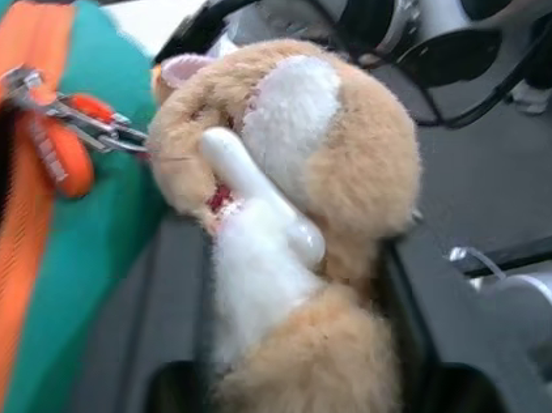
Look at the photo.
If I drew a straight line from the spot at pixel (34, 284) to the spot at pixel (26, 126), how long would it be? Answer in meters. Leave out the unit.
0.030
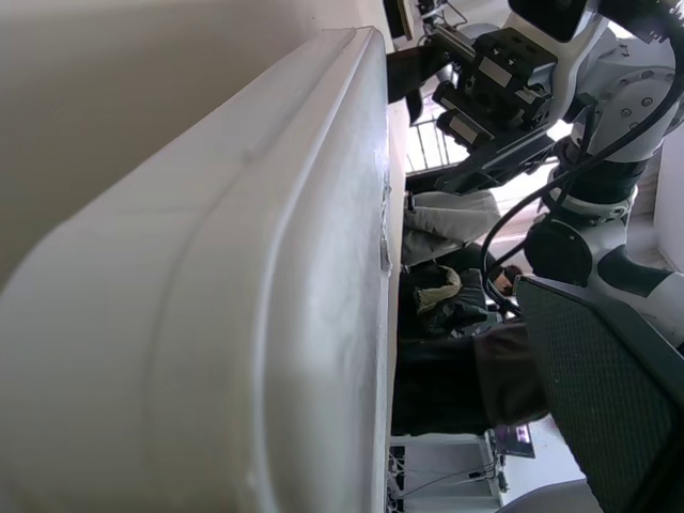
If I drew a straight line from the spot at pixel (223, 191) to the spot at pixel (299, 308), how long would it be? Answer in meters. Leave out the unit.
0.023
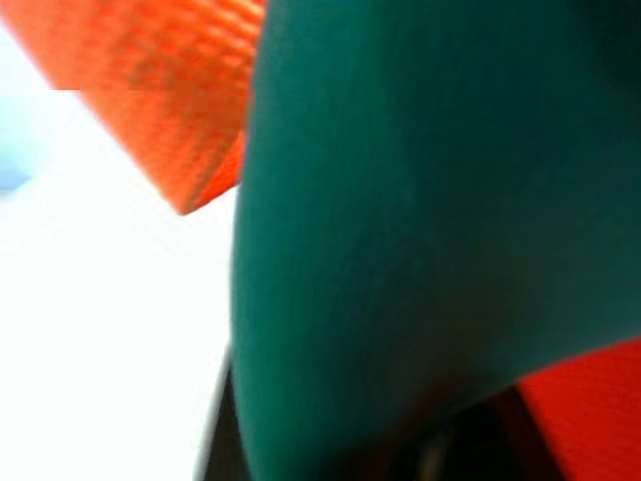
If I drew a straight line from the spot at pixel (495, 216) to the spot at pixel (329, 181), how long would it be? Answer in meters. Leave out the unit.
0.024
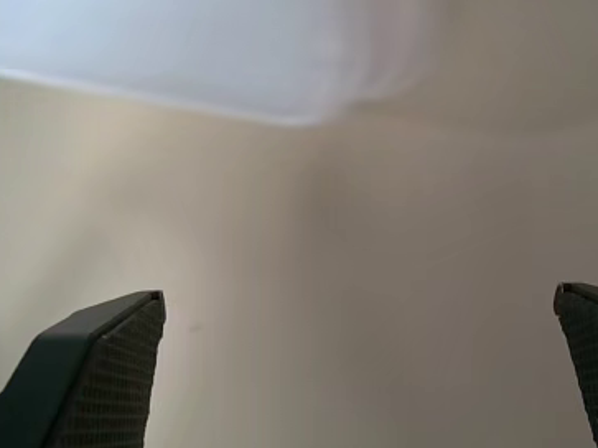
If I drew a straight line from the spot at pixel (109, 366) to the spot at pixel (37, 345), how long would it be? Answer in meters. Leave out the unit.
0.008
